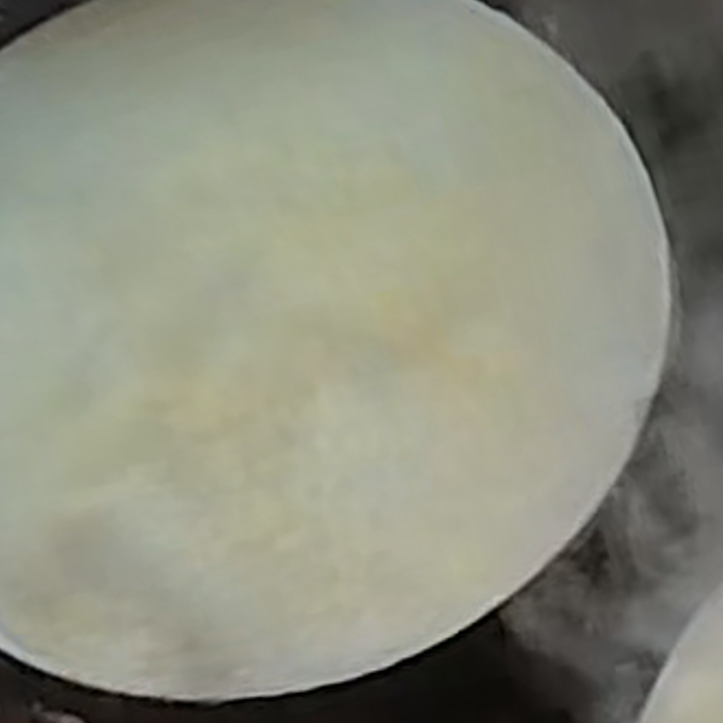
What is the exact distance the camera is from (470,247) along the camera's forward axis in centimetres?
71.8

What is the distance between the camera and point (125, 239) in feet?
2.35

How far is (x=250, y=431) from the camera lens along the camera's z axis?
0.67 meters

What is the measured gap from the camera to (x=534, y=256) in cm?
71.4

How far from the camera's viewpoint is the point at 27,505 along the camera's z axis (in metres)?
0.66

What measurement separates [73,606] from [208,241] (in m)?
0.18

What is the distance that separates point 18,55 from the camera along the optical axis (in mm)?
778

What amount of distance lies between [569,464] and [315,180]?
0.18 meters

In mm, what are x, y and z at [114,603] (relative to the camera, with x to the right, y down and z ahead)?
(-102, 100, 643)

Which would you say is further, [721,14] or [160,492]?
[721,14]

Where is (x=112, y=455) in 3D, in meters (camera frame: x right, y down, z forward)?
(-0.106, 0.040, 0.664)

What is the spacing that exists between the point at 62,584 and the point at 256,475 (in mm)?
93

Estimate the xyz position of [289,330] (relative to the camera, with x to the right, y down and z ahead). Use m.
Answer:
(-0.032, -0.014, 0.699)

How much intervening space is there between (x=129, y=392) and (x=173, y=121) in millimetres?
152

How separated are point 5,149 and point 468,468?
10.61 inches

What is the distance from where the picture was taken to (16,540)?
657 millimetres

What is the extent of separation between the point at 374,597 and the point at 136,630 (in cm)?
9.9

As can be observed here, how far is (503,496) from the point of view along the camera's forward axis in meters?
0.66

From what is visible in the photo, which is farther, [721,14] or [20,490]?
[721,14]

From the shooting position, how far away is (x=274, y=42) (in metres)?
0.78
